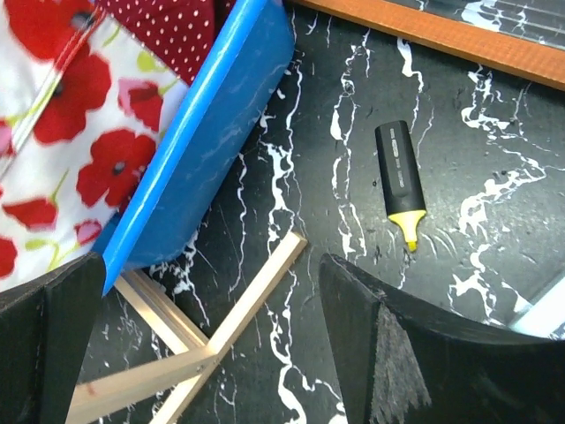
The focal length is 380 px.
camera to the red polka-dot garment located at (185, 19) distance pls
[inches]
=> 10.7 in
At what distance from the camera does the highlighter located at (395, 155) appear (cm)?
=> 29.2 cm
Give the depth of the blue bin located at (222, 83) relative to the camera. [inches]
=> 9.8 in
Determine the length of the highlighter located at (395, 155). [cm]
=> 9.9 cm
